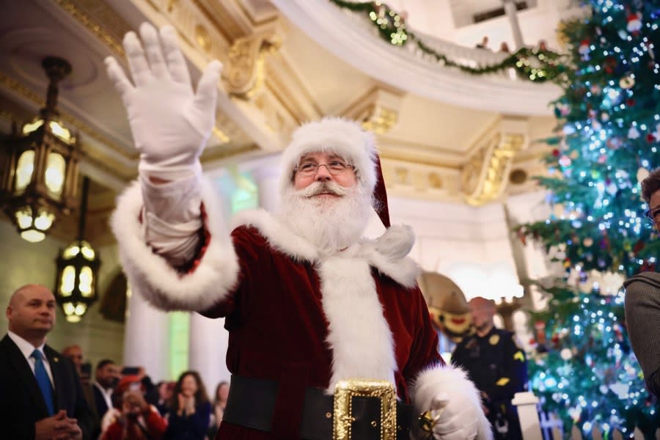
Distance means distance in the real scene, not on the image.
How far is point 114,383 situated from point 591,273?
16.8 feet

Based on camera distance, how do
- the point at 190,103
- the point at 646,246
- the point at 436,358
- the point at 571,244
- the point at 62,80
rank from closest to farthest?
the point at 190,103, the point at 436,358, the point at 646,246, the point at 571,244, the point at 62,80

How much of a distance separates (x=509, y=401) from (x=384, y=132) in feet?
15.8

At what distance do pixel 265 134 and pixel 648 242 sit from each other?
14.6ft

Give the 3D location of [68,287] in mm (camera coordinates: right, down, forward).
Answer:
(-3209, 833, 5988)

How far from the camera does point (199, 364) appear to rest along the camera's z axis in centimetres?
655

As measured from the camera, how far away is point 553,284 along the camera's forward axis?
419cm

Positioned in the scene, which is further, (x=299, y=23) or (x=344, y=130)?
(x=299, y=23)

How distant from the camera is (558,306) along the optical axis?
12.7ft

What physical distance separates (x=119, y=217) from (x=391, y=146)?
26.8 feet

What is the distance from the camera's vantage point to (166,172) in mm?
1115

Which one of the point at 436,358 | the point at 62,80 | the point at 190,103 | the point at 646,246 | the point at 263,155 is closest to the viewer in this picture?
the point at 190,103

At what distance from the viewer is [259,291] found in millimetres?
1563

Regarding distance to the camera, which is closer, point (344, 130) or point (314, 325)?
point (314, 325)

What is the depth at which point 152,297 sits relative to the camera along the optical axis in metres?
1.18

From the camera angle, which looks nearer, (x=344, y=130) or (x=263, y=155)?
(x=344, y=130)

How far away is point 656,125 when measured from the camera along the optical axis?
3.56 meters

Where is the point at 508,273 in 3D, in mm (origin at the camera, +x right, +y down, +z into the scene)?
(3263, 971, 8914)

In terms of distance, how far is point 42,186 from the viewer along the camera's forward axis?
13.8ft

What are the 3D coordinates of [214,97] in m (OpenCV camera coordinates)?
(-0.27, -0.29, 1.14)

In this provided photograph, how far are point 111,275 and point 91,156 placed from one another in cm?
432

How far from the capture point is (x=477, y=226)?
31.5 feet

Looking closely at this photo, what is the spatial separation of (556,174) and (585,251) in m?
4.24
